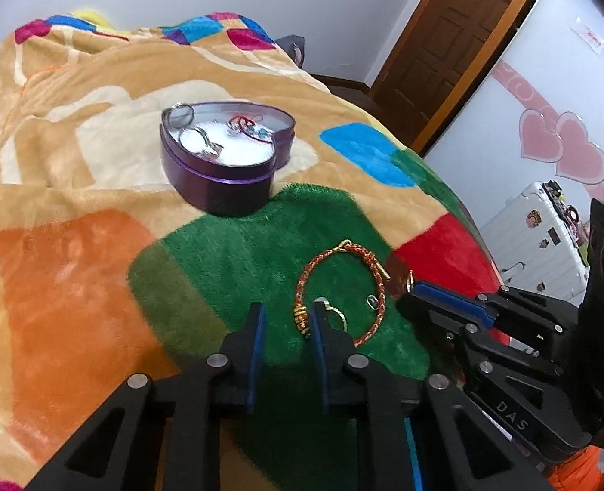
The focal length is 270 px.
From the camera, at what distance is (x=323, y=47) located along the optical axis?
1455 millimetres

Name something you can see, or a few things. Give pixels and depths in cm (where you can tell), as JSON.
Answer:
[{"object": "red-and-gold braided bracelet", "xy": [331, 285]}, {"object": "purple heart-shaped tin", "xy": [219, 181], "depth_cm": 13.4}, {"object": "small gold-and-pale earring", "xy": [333, 311]}, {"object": "wooden door", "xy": [438, 53], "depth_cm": 127.7}]

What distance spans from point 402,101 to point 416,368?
6.760 feet

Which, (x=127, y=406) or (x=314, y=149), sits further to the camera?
(x=314, y=149)

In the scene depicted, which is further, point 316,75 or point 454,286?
point 316,75

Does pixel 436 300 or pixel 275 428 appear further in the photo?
pixel 436 300

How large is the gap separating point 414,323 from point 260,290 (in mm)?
95

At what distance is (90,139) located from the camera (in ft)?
0.476

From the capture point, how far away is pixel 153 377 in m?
0.081

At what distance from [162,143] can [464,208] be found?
1.118 ft

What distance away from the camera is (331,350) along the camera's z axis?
84 millimetres

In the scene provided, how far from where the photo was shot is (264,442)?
3.35 inches

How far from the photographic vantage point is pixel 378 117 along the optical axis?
1754mm

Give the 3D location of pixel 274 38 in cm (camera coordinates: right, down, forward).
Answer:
(-14.9, -126.9, 124.7)

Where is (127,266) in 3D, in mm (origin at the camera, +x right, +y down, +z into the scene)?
(-88, 11, 112)

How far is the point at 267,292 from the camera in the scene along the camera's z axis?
132mm

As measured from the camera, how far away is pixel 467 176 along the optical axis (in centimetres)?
96.0

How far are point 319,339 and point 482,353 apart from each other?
8.4 centimetres
